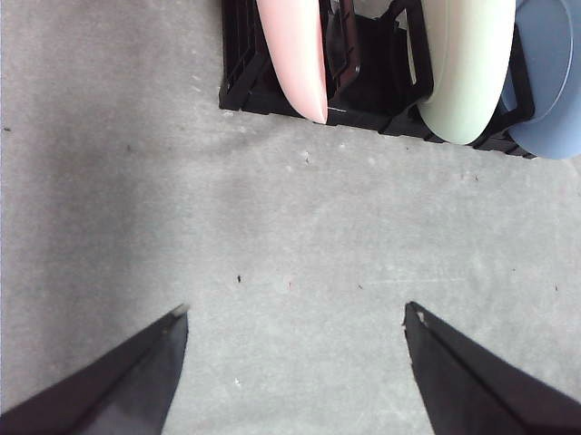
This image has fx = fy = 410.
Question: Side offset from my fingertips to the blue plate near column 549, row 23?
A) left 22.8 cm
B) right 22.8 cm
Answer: B)

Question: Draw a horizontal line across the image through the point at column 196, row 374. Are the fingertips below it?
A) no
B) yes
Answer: A)

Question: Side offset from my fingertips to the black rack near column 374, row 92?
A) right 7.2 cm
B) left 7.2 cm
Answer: A)

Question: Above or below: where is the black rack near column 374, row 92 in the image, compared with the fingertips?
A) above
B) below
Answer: A)

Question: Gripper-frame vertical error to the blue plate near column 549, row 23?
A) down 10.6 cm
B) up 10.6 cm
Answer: B)

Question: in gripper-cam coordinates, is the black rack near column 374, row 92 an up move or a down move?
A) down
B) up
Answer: B)

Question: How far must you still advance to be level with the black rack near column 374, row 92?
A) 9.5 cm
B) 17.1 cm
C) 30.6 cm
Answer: C)

